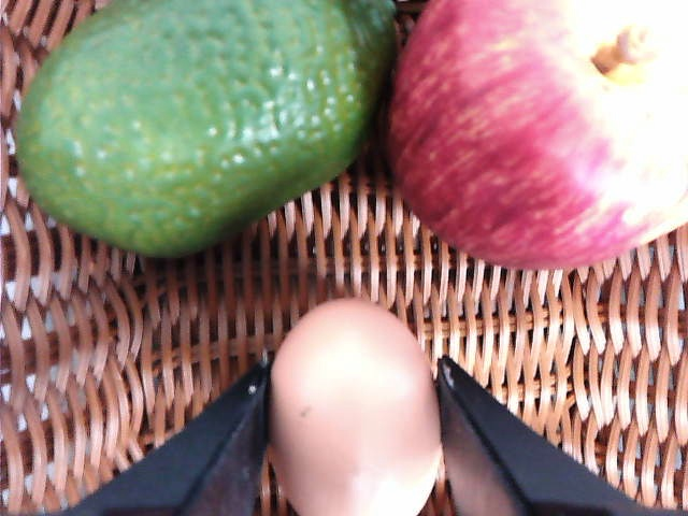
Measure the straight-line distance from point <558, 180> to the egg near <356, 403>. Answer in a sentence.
The real-world distance between point <558, 180> and the egg near <356, 403> is approximately 5.6 cm.
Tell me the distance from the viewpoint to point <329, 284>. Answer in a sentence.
The camera sees point <329, 284> at a depth of 14.5 cm.
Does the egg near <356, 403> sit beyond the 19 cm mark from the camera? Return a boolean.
False
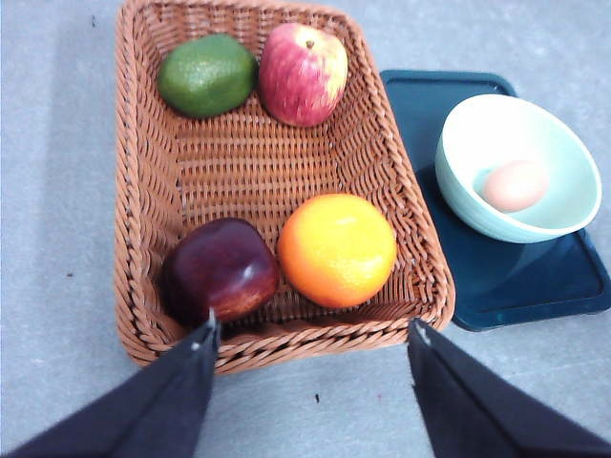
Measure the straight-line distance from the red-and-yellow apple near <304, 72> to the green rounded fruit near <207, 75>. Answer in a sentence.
The real-world distance between the red-and-yellow apple near <304, 72> and the green rounded fruit near <207, 75> is approximately 7.1 cm.
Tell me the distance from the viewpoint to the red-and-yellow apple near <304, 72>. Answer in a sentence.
The camera sees the red-and-yellow apple near <304, 72> at a depth of 32.3 cm.
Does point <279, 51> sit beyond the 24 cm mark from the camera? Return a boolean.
True
